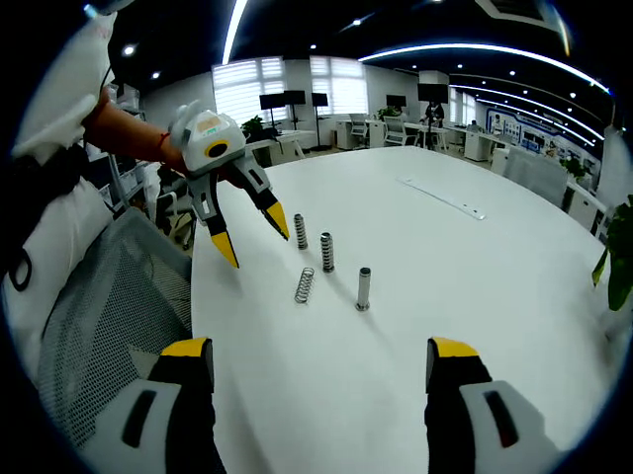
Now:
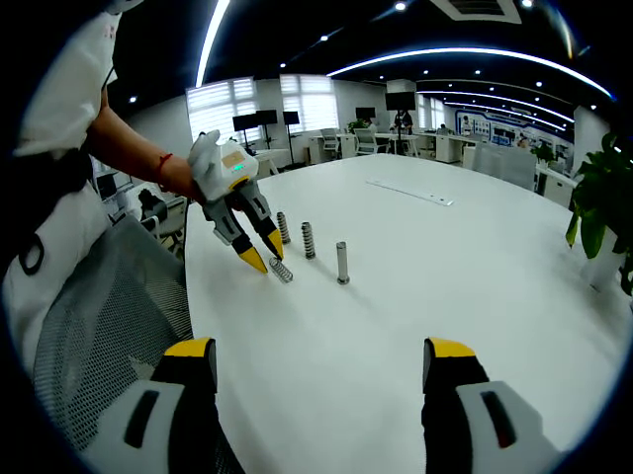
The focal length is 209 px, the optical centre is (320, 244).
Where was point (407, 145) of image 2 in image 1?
[437, 138]
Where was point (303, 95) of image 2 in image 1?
[333, 78]
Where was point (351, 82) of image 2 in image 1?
[383, 69]
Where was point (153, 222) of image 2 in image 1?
[171, 198]
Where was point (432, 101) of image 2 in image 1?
[464, 96]
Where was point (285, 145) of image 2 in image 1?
[312, 127]
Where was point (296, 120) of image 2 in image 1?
[324, 103]
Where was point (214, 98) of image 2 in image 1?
[240, 75]
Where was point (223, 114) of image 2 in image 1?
[249, 91]
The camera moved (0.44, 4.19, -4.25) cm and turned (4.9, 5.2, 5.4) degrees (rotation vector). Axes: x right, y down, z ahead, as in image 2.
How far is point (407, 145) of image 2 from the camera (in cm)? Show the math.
Match in image 1: (437, 138)
Lens distortion: too large to triangulate
Estimated depth ≈ 387.2 cm
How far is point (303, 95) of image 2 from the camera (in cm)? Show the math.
Match in image 1: (333, 78)
Lens distortion: too large to triangulate
Estimated depth ≈ 431.7 cm
